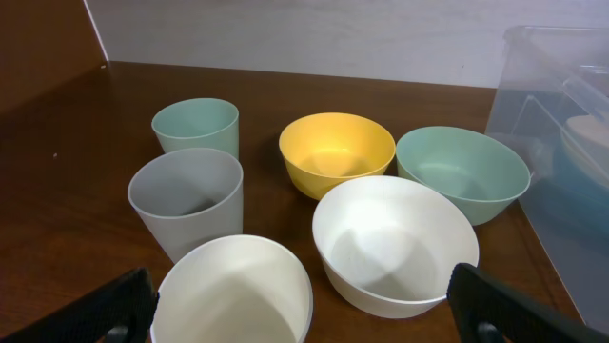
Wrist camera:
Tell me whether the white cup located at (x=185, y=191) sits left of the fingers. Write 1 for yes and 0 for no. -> 1
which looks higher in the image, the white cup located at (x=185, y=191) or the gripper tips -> the white cup located at (x=185, y=191)
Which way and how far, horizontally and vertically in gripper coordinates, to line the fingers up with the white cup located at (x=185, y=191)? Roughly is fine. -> left 10 cm and down 6 cm
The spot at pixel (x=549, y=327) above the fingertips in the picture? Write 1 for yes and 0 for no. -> 0
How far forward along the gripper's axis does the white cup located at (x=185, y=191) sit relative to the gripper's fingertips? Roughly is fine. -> 15 cm
